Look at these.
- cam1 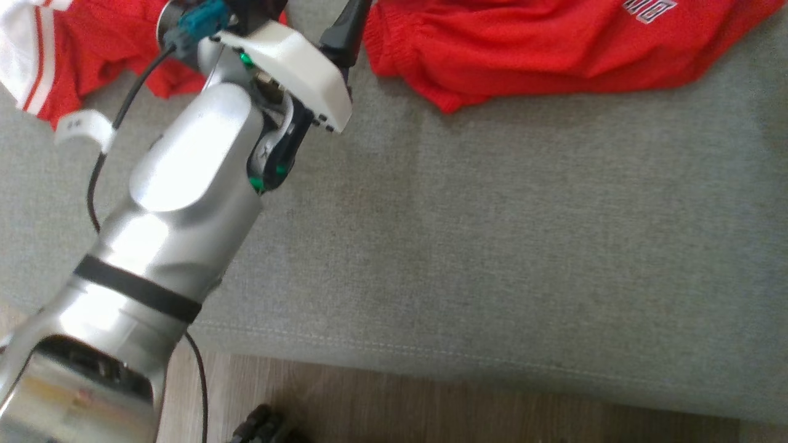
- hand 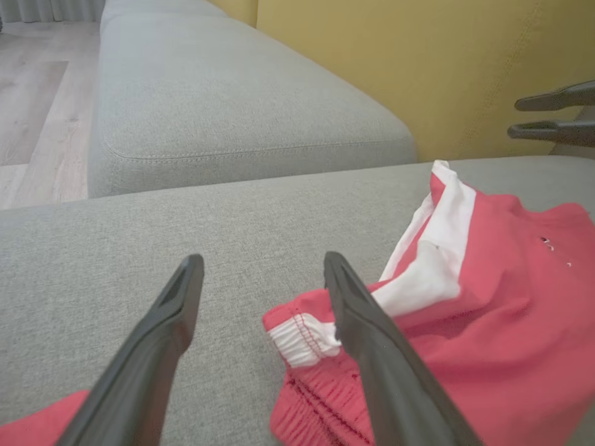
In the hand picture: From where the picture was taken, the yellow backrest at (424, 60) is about 0.610 metres away.
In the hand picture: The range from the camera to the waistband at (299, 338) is 0.131 metres.
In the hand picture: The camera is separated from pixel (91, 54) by 1.751 metres.
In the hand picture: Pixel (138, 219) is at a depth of 0.233 metres.
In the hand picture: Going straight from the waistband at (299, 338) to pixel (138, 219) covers 0.172 metres.
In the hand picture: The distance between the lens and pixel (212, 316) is 0.171 metres.
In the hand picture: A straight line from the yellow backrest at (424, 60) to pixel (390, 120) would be 0.135 metres long.
